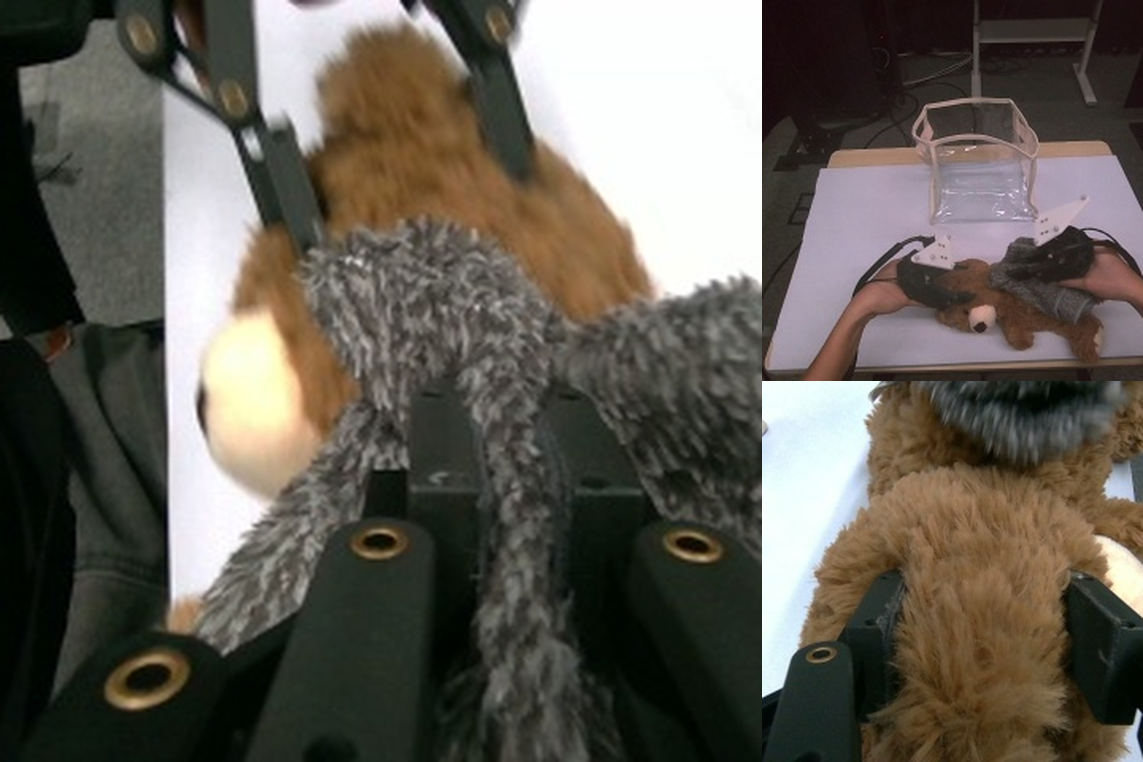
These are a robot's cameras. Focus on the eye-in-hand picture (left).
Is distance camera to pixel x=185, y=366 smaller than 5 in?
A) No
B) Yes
A) No
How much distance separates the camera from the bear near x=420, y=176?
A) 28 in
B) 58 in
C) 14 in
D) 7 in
D) 7 in
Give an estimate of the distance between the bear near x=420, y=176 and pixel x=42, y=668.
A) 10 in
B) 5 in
A) 10 in
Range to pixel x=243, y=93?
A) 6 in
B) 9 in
A) 6 in
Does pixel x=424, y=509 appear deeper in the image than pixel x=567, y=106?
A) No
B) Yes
A) No
